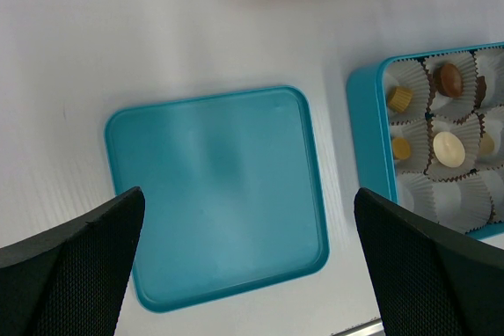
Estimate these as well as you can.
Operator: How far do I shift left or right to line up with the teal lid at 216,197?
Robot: Left 1.3 inches.
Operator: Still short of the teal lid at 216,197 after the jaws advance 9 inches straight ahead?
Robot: No.
